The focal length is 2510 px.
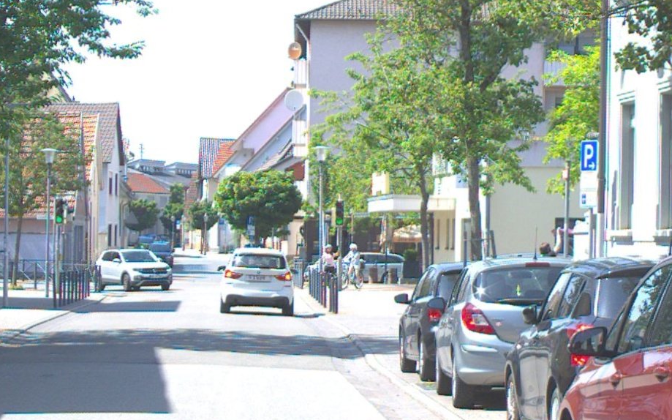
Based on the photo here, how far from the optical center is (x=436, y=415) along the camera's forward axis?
23.5 m

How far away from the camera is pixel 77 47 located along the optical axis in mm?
44635

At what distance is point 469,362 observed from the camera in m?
25.4

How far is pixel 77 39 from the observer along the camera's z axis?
42.8 metres

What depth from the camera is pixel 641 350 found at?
1237 centimetres

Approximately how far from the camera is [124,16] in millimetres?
43573

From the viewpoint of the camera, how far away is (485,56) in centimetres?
2908

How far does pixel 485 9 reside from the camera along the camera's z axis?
29346 mm

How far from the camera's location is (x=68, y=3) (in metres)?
45.1
